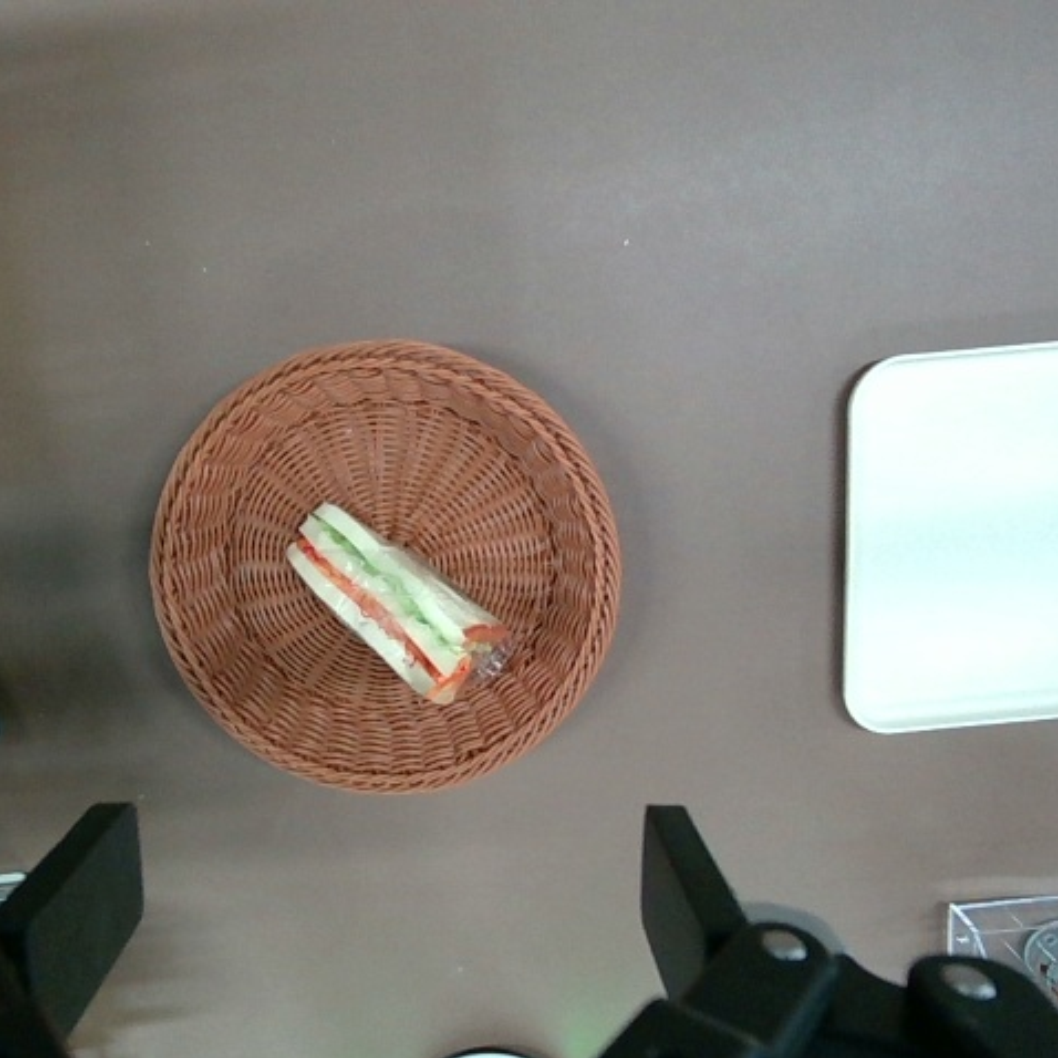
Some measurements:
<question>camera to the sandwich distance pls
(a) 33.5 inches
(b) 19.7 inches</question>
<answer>b</answer>
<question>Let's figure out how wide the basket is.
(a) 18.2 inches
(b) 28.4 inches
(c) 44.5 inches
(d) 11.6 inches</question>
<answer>d</answer>
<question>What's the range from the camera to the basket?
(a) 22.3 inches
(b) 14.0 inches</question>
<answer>a</answer>
